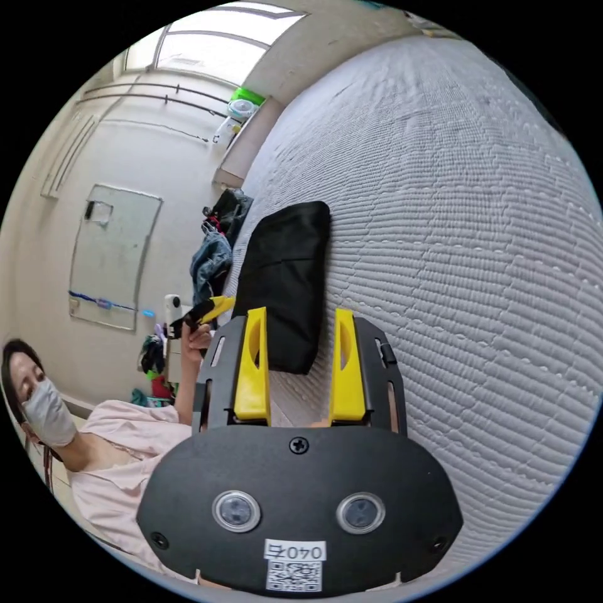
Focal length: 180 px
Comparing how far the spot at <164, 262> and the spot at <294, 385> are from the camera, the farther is the spot at <164, 262>.
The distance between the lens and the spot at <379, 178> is 208 mm.
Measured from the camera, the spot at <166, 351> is 1339 mm away.
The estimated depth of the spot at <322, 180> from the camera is 326 mm.
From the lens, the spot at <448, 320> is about 122 mm away.
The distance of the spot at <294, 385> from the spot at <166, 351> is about 1688 mm.
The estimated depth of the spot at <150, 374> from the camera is 1397 mm.
